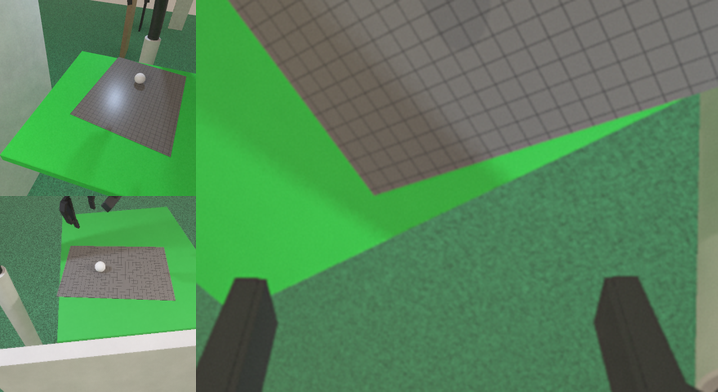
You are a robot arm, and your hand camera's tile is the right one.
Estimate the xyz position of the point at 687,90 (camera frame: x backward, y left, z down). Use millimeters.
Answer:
(-378, -134, -61)

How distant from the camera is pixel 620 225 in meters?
1.56

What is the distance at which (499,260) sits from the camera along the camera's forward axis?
5.776 ft

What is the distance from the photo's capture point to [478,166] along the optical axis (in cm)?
46.0

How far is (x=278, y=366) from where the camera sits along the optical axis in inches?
100.33

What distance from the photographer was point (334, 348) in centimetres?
232.2

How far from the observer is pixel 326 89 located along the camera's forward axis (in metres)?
0.45

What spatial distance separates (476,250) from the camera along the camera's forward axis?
1.76m

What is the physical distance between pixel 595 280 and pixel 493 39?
4.586ft

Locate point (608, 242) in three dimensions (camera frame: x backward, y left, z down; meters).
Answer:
(-1.607, -0.381, 0.120)

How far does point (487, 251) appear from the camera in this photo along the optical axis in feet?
5.75

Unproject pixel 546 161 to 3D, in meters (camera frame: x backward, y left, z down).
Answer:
(-0.440, -0.062, -0.024)

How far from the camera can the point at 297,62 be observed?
17.43 inches
